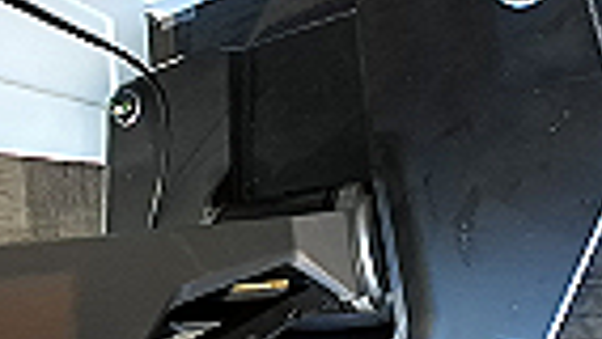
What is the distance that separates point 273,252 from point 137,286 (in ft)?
0.334

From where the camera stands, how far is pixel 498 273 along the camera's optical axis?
1.125ft

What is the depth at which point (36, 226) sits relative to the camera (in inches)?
40.12

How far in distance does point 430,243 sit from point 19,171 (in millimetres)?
1156

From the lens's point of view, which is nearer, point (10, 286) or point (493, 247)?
point (10, 286)

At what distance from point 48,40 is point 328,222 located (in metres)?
0.617

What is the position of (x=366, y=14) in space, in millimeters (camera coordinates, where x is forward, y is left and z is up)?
(457, -81, 190)

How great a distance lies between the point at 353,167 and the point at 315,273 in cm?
20.8

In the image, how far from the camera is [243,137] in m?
0.520

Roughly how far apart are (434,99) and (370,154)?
9.1cm

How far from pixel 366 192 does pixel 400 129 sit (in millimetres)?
96

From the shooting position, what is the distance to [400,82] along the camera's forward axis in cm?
42.1

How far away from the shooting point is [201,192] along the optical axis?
50.2cm

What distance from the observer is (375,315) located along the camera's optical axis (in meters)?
0.403

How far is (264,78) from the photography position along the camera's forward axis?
0.547 meters

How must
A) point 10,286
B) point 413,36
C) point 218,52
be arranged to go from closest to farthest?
point 10,286, point 413,36, point 218,52

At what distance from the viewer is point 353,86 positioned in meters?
0.481

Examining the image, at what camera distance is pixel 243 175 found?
502 millimetres

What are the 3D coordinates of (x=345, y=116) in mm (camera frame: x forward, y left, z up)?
(473, -57, 67)

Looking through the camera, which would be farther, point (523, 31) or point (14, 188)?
point (14, 188)

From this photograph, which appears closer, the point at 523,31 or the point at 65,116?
the point at 523,31

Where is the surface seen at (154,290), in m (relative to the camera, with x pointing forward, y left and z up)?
(0.133, 0.052, -0.043)

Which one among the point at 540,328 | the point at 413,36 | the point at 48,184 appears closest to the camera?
the point at 540,328
